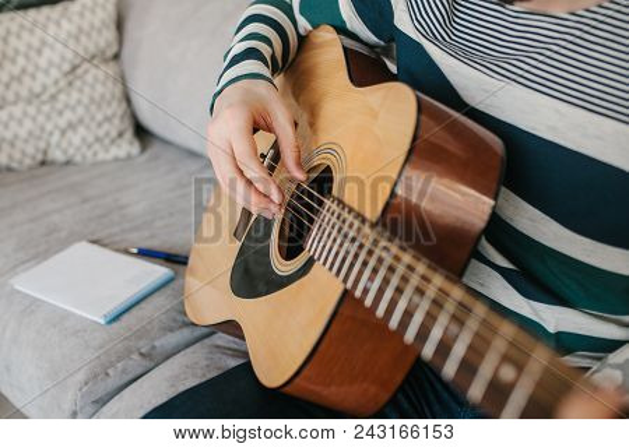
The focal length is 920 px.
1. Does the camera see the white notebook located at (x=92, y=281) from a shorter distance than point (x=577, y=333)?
Nope.
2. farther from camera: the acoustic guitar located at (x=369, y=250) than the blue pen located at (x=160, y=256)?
Nope.
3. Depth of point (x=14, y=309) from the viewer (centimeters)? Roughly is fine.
It's roughly 128 cm from the lens.
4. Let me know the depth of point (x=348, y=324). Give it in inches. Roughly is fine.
37 in or so.
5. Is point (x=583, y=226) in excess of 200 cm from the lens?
Nope.
